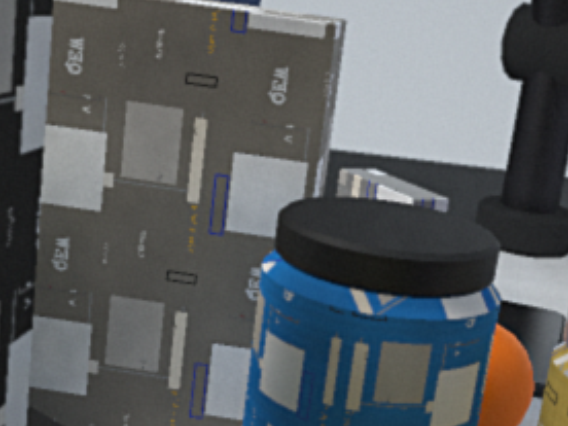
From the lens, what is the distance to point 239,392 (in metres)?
0.42

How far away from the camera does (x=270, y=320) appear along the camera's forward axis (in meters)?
0.33

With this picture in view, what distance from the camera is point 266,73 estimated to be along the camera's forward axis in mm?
386

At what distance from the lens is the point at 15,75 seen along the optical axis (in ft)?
0.83

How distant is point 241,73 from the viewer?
15.26 inches

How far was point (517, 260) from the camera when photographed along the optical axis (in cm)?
81.1

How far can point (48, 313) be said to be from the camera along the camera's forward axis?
42.0 cm

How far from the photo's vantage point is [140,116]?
0.40m

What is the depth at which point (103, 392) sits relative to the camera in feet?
1.39
